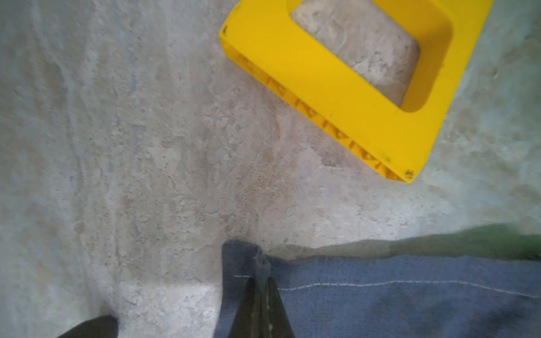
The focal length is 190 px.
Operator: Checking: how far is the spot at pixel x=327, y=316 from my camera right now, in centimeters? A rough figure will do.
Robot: 10cm
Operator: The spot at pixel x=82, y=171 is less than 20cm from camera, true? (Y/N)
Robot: Y
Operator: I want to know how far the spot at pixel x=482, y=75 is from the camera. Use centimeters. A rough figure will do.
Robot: 8cm
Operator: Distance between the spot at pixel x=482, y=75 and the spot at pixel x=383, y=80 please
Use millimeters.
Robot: 45mm
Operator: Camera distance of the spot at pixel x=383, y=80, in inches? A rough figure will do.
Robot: 3in
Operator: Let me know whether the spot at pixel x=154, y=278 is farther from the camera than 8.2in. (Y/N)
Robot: N
